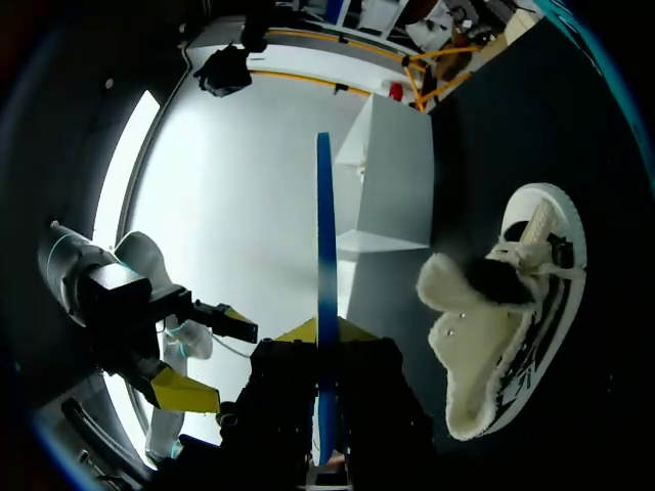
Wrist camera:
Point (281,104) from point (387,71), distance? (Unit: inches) 41.1 in
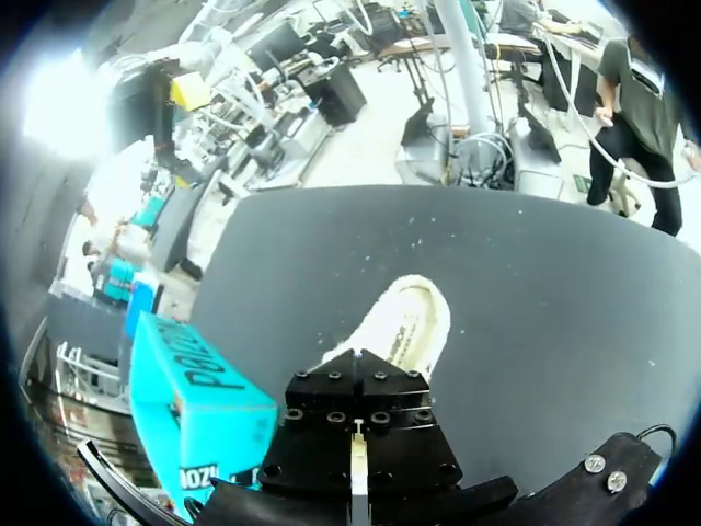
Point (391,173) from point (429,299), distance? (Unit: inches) 52.2 in
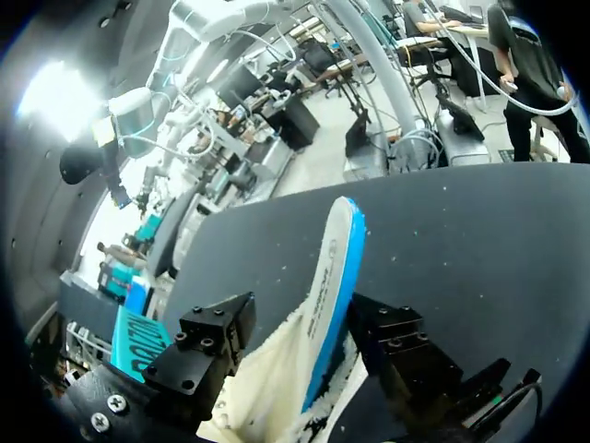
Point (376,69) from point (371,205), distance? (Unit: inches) 29.7 in
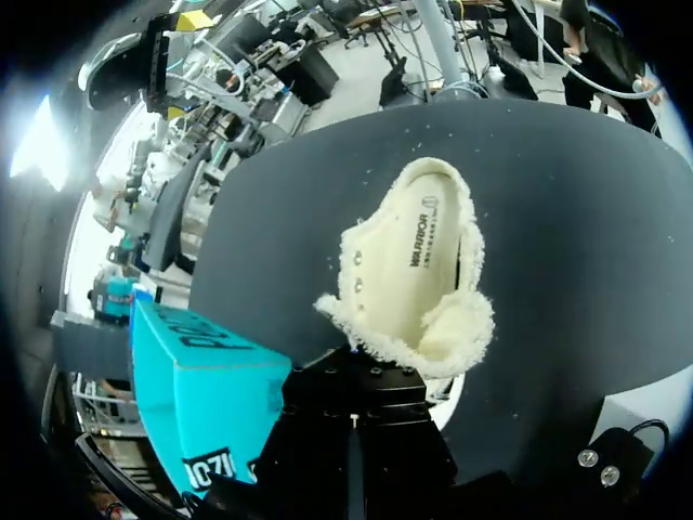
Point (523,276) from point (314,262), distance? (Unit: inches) 9.5 in
